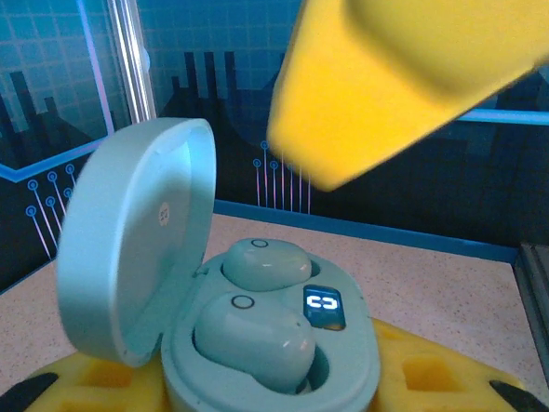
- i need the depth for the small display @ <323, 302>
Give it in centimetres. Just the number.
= 7.4
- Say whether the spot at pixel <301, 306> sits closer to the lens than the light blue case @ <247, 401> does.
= No
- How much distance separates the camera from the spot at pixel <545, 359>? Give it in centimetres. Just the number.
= 40.4
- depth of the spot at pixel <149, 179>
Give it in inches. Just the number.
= 2.6
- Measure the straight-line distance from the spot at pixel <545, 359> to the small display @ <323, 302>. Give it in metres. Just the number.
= 0.465
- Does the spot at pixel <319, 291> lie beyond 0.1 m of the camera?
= No
